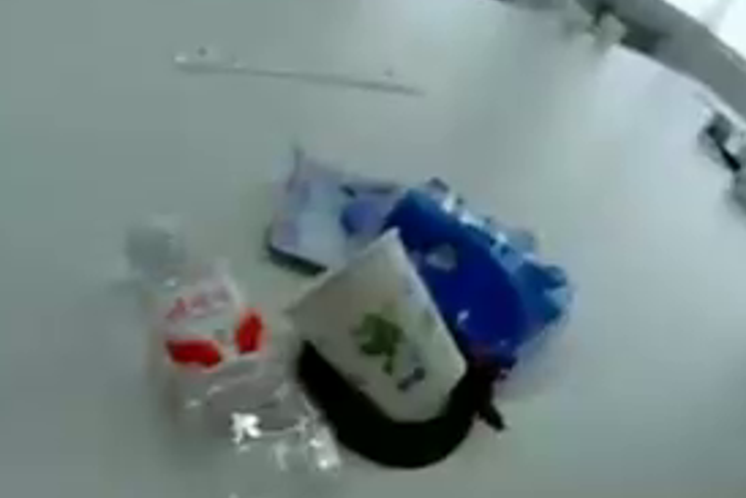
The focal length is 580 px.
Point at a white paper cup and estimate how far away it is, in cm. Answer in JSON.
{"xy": [368, 317], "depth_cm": 27.0}
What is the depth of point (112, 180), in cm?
35.7
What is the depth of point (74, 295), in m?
0.283
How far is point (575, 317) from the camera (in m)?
0.456
